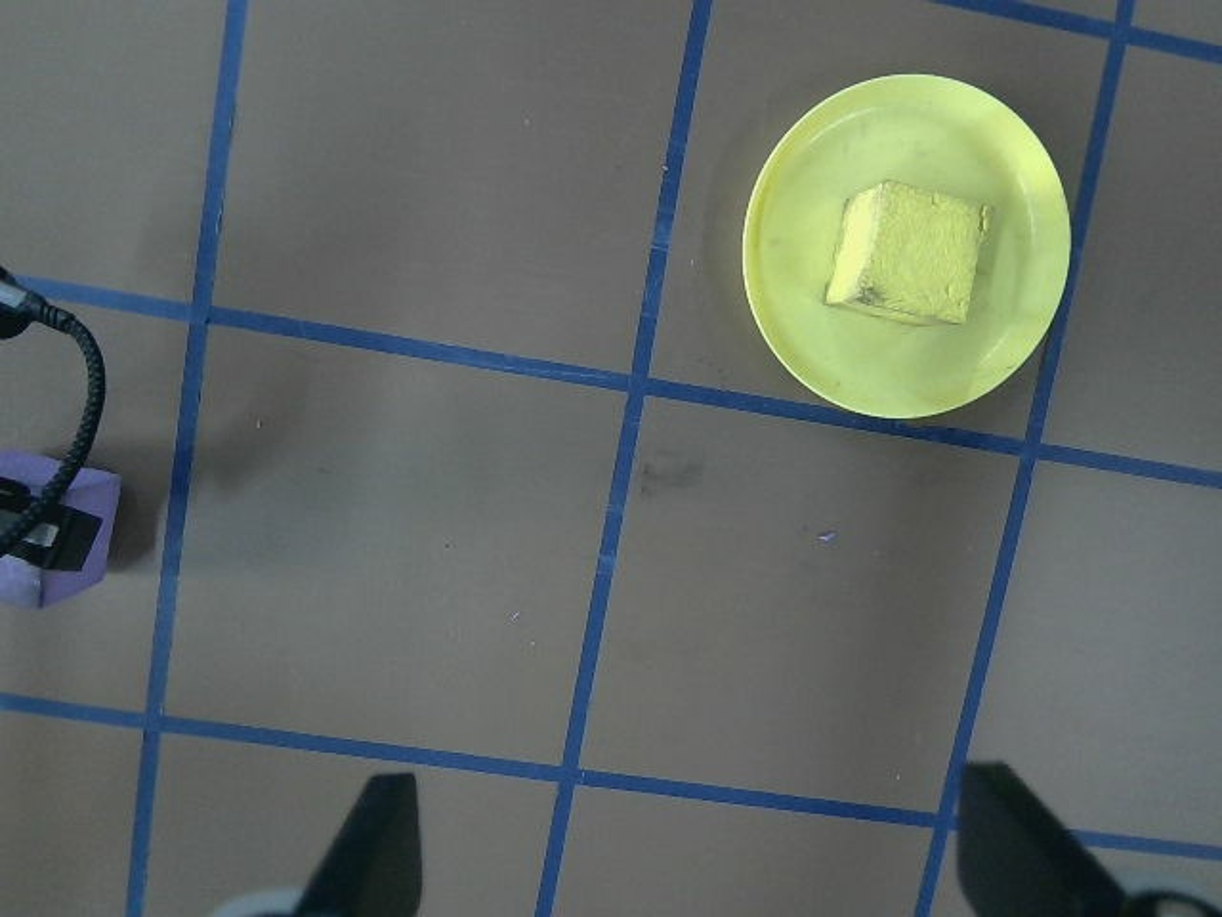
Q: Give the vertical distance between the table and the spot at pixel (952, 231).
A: 63 mm
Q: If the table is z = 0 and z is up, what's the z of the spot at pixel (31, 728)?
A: 0 mm
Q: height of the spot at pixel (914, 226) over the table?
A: 63 mm
